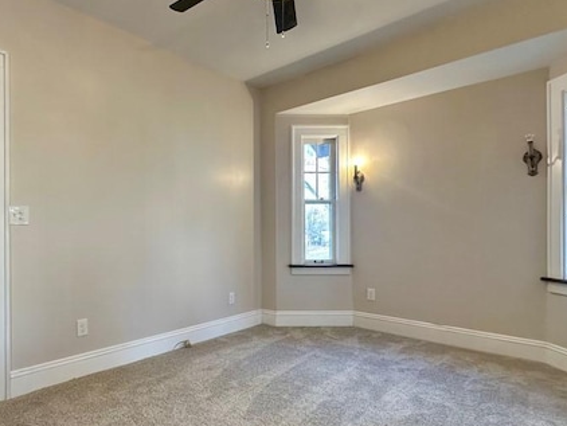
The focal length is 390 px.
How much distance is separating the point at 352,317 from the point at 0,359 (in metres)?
3.41

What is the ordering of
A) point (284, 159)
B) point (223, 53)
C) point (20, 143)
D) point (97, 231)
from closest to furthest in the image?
point (20, 143) < point (97, 231) < point (223, 53) < point (284, 159)

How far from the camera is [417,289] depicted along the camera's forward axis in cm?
416

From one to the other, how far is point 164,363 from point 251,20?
9.16 ft

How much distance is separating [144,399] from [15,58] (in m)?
2.41

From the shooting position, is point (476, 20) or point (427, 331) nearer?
point (476, 20)

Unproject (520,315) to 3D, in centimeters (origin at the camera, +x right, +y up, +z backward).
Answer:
(198, -88, -362)

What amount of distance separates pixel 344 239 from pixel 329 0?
8.08 ft

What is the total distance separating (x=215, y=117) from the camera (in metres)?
4.04

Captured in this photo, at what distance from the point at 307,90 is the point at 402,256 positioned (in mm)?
1978

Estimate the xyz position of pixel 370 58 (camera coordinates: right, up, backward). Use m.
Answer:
(0.74, 1.37, -3.74)

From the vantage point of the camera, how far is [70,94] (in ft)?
9.04

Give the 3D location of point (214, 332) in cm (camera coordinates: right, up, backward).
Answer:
(-71, -121, -386)

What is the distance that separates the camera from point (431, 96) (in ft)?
13.5

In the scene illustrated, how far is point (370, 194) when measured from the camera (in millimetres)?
4476

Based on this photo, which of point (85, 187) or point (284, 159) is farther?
point (284, 159)

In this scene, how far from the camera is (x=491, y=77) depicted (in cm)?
371

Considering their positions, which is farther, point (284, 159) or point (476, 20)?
point (284, 159)

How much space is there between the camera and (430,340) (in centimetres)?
402

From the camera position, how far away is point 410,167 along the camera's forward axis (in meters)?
4.22

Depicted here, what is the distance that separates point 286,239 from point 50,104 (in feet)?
8.99

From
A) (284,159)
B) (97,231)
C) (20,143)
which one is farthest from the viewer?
(284,159)

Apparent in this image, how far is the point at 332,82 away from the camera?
13.1 feet
